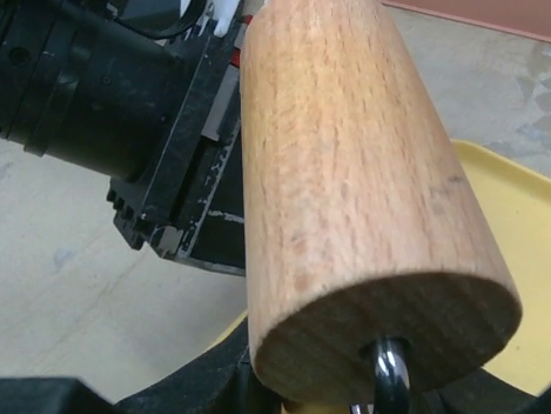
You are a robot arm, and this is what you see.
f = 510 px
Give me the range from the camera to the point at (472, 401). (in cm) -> 6.8 centimeters
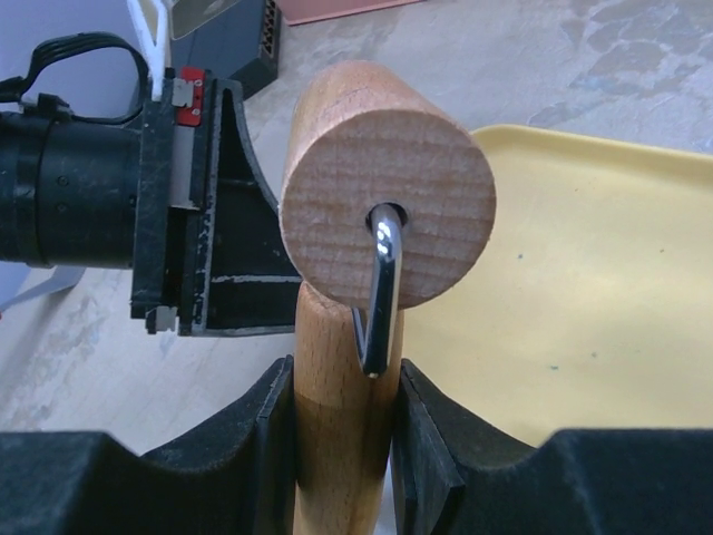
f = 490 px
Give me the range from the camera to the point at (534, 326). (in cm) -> 19.0 centimeters
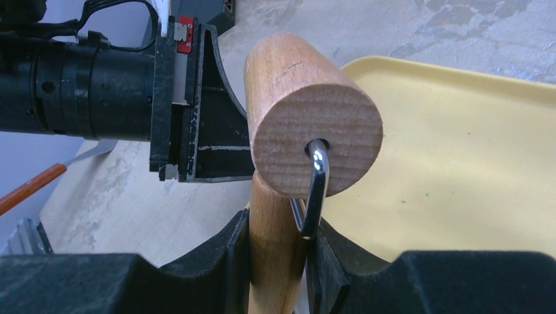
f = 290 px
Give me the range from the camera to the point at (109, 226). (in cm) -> 36.7 centimeters
